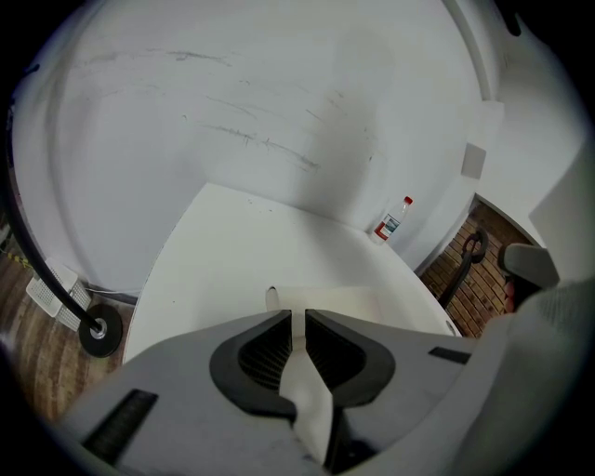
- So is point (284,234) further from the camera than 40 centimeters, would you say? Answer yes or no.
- no
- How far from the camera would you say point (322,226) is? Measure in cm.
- Somewhere near 42.6 centimeters.
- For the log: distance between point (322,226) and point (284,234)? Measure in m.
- Roughly 0.172 meters.
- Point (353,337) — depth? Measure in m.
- Approximately 0.061 meters.
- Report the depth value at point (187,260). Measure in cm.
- 14.1 centimeters or so.
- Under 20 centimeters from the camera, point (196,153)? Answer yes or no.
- no
